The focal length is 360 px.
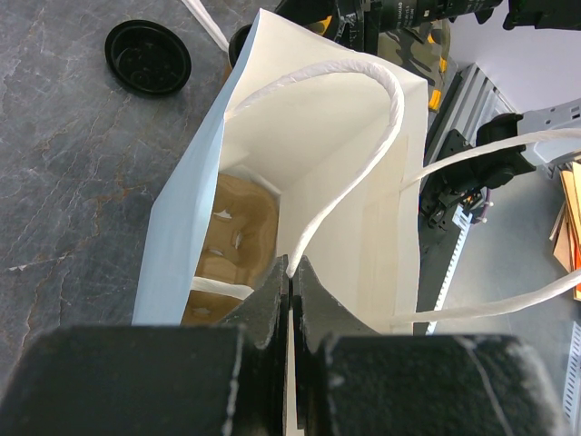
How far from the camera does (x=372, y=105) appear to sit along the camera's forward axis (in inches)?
9.37

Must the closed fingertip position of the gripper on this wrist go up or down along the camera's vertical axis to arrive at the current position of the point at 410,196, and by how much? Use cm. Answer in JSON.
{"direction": "up", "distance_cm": 3.3}

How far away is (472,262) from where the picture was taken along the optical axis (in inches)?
23.96

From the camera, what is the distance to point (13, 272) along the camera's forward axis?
0.314 meters

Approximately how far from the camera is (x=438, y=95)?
0.610 meters

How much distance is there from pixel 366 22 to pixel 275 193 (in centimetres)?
19.3

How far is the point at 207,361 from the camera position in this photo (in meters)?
0.032

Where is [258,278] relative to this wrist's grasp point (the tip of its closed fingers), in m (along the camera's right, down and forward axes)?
(-0.040, 0.047, 0.249)

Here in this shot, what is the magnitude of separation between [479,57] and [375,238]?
27.89 inches

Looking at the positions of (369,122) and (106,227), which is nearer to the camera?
(369,122)

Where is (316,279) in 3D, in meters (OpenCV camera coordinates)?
(0.007, 0.019, 0.116)

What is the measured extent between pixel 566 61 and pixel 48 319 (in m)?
0.919

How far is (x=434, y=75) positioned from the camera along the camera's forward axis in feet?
1.969

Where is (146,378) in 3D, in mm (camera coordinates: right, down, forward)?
(-13, 14, 31)

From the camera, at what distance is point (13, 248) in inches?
12.53

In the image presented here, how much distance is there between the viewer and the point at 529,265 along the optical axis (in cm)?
68.6

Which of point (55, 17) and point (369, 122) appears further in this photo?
point (55, 17)

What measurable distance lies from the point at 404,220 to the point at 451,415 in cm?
19.8

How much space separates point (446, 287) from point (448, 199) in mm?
147

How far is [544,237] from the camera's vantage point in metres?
0.731

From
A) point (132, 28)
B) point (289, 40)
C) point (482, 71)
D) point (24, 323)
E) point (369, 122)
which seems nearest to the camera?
point (289, 40)

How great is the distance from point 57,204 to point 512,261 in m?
0.722

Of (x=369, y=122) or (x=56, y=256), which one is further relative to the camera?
(x=56, y=256)

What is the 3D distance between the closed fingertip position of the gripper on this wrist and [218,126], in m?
0.071

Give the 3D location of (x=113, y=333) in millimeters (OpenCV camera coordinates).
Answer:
(-18, 11, 34)

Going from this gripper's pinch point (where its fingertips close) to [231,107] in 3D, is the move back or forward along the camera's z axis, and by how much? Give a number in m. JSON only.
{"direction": "forward", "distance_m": 0.035}

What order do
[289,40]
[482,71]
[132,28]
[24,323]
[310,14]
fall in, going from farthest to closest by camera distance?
[482,71] → [132,28] → [310,14] → [24,323] → [289,40]
